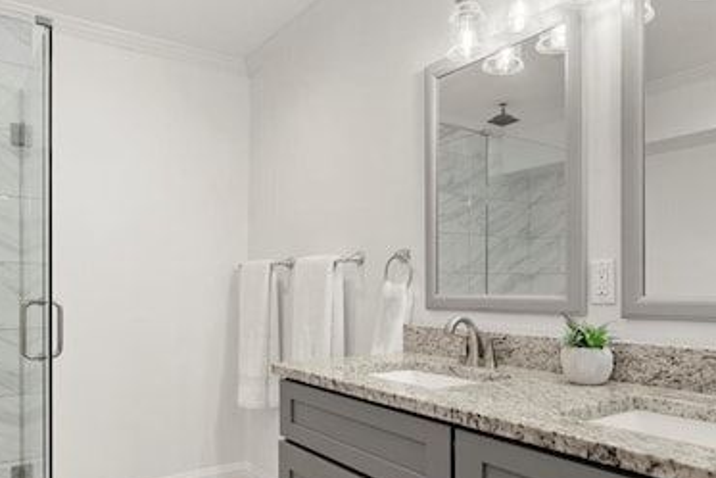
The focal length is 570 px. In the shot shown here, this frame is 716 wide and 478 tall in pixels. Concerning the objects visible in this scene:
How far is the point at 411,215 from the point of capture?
2126 mm

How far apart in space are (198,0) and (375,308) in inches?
62.7

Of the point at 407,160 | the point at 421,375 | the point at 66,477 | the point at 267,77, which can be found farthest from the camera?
the point at 267,77

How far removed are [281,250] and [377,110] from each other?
3.12 feet

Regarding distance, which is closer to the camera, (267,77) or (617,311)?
(617,311)

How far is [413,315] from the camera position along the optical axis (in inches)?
81.4

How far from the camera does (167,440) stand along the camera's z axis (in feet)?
9.73

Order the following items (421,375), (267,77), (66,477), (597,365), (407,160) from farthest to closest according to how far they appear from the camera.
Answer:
(267,77) > (66,477) > (407,160) > (421,375) > (597,365)

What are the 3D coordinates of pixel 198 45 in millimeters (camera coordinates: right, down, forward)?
(-825, -998, 3178)

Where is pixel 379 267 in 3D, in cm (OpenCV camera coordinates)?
(9, 12, 228)

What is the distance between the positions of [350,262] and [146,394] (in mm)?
1376

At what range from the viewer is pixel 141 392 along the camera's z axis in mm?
2920

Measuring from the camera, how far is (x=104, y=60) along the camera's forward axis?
297cm

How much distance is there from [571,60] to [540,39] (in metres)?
0.15

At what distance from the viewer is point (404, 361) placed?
1.81 metres

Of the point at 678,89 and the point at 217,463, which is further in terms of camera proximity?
the point at 217,463

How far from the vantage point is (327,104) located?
2664 mm

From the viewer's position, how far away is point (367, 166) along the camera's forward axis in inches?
93.5

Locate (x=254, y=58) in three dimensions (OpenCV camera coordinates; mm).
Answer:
(-559, -974, 3308)

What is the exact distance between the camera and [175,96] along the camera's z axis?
3156mm

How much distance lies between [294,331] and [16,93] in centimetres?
149

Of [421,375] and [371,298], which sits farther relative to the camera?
[371,298]

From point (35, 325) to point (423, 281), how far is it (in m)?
1.48
